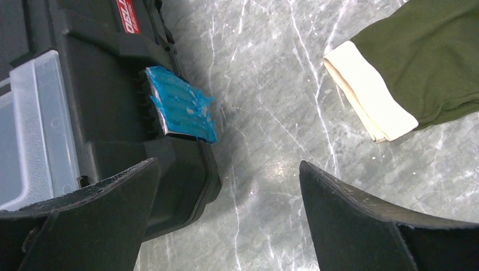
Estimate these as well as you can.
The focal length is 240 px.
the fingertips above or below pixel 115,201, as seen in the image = above
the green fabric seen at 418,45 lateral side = right
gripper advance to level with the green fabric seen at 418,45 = 7.1 in
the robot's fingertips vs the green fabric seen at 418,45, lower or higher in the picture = lower
